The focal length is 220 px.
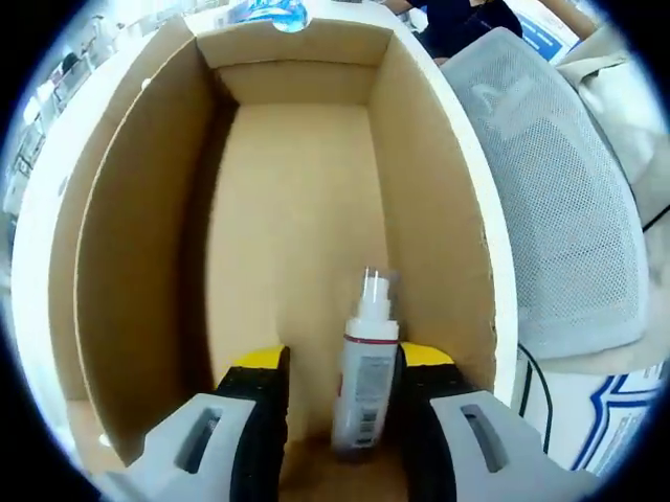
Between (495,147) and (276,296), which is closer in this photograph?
(276,296)

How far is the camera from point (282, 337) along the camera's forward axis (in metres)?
0.125

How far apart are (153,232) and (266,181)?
87 mm

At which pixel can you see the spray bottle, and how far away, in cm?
[361, 382], 8.1 cm

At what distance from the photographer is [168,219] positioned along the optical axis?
10.6cm

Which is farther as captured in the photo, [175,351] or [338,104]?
[338,104]

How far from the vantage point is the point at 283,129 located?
0.534 ft

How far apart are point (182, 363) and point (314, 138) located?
7.68 inches

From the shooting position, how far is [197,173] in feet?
0.456

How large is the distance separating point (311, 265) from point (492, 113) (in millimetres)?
311

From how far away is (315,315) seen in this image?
0.432ft

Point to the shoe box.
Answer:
[136, 241]

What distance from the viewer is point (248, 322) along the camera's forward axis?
0.124m

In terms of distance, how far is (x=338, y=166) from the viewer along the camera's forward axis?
0.528 ft

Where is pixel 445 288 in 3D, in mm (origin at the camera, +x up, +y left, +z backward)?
(-17, -44, -87)

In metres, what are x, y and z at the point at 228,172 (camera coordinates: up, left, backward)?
(0.059, 0.087, -0.145)

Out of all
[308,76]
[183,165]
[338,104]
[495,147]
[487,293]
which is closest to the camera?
[487,293]

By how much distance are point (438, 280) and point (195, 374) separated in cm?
15.9

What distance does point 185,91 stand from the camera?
95 mm
